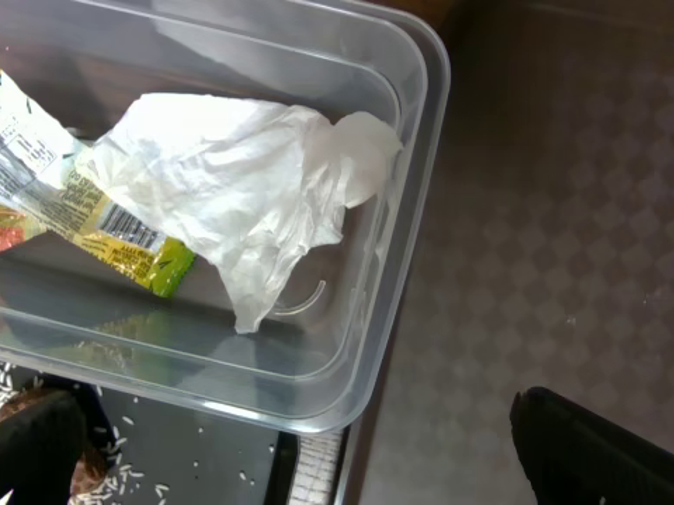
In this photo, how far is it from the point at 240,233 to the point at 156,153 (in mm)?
57

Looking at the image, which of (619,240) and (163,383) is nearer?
(163,383)

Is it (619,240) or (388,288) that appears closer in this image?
(388,288)

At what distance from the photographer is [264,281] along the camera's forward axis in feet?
0.683

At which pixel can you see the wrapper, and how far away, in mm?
[13, 183], 197 mm

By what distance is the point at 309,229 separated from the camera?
207 millimetres

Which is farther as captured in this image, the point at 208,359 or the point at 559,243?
the point at 559,243

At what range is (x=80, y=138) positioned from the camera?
21.1cm

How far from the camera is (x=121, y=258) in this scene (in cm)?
21.2

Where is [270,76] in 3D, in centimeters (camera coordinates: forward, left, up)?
(21.7, 3.2, 8.5)

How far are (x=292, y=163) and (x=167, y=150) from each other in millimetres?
60

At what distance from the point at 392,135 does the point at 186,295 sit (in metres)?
0.138

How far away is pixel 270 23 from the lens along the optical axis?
0.531ft

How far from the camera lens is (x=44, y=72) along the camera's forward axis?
224 millimetres

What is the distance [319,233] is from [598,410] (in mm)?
168

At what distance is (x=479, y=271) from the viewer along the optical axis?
235 millimetres

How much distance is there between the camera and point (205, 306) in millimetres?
229

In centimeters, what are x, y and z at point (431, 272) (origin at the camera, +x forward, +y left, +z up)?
(23.4, -4.7, -1.0)

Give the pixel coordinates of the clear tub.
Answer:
[409, 211]
